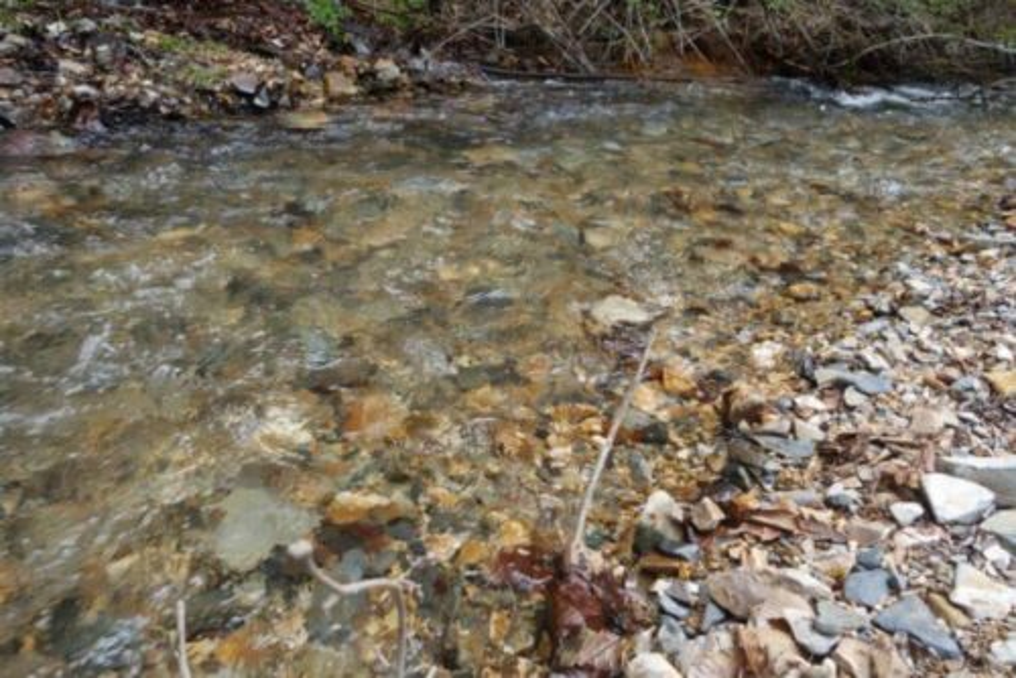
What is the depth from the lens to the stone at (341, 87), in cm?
551.6
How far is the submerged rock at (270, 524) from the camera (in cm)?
217.6
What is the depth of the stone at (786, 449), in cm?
247.9
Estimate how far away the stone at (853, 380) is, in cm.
277.1
